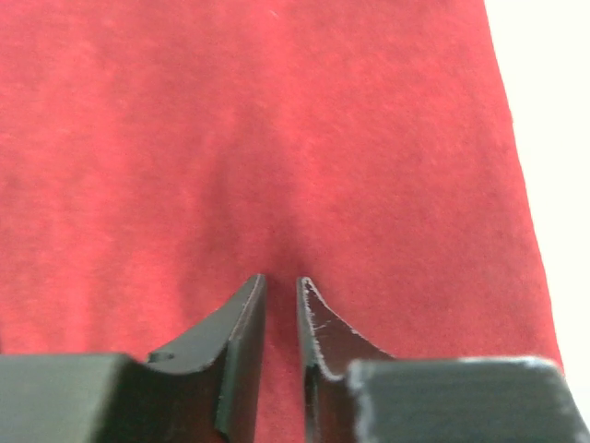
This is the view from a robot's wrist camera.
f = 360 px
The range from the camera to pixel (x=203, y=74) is 6.0in.
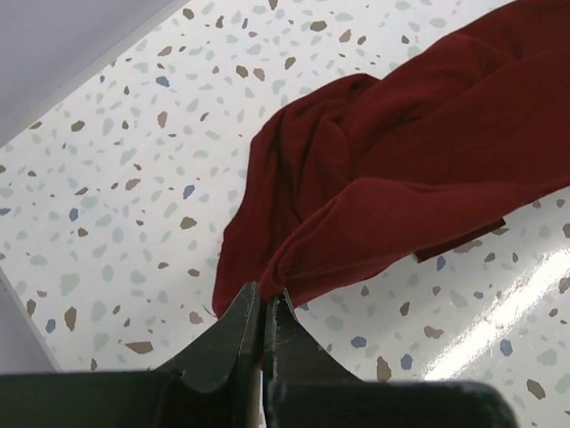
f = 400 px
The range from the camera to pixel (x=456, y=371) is 15.4in.
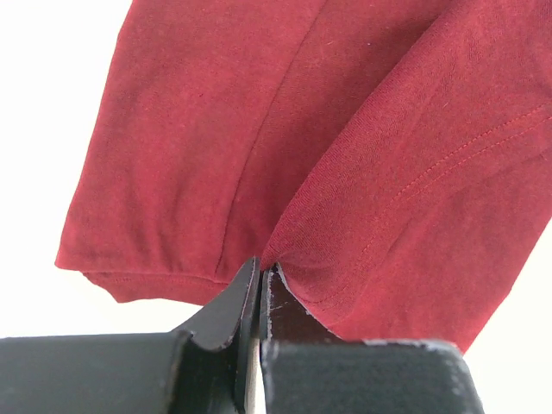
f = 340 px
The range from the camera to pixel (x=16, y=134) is 7.9in.
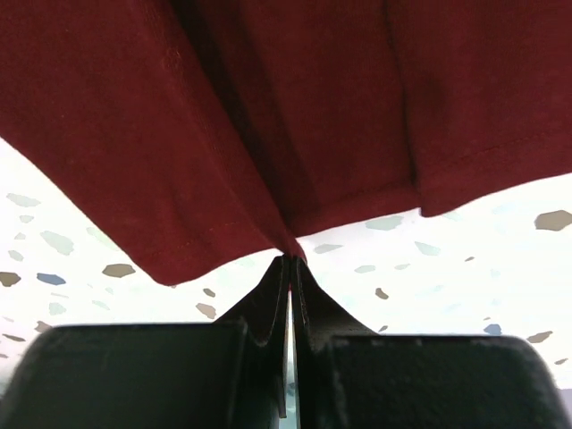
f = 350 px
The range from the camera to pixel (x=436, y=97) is 4.7in.
